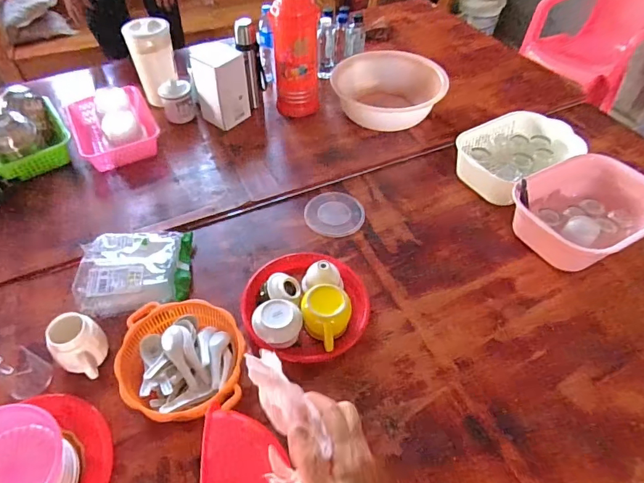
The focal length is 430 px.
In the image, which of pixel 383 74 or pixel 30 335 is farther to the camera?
pixel 383 74

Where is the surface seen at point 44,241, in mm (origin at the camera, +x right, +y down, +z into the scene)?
(-658, -1, 977)

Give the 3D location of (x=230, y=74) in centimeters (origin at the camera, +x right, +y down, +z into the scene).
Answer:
(-25.2, -45.8, 117.4)

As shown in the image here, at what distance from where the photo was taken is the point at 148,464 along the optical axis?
2.213 feet

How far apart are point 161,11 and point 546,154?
1644mm

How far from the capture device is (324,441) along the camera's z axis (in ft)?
1.060

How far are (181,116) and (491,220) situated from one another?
89.0cm

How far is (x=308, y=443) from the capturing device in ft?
1.029

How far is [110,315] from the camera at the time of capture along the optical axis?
2.822ft

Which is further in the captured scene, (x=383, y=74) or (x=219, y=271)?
(x=383, y=74)

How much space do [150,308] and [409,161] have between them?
0.749 metres

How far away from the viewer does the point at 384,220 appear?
1018mm

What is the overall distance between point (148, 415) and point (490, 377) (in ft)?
1.975

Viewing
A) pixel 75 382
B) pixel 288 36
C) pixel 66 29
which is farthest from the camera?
pixel 66 29

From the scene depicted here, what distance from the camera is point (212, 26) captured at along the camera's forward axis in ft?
7.110

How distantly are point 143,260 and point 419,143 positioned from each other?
76.0cm

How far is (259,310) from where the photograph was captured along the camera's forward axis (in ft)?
2.644

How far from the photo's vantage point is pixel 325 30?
1337 millimetres

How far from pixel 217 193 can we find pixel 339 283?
426mm

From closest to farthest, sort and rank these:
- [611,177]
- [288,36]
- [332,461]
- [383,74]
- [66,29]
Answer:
1. [332,461]
2. [611,177]
3. [288,36]
4. [383,74]
5. [66,29]

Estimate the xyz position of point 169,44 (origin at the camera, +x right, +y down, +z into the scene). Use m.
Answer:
(-0.450, -0.580, 1.242)

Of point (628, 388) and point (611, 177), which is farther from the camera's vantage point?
point (611, 177)

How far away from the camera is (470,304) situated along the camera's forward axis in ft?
2.879
